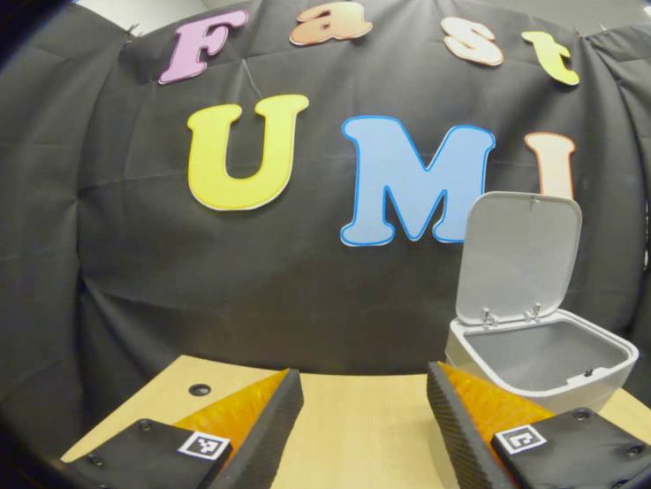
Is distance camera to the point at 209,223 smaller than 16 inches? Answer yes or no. no
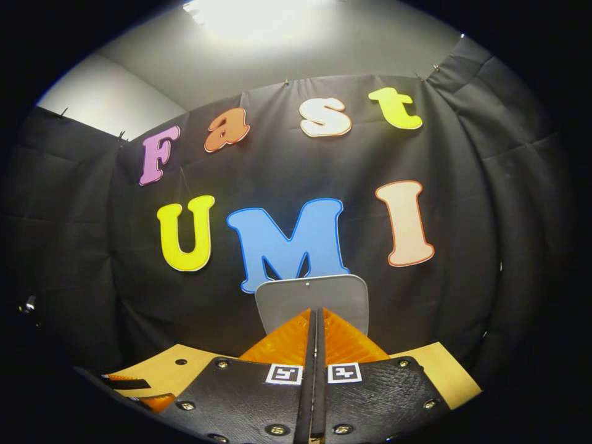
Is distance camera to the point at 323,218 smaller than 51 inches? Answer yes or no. yes
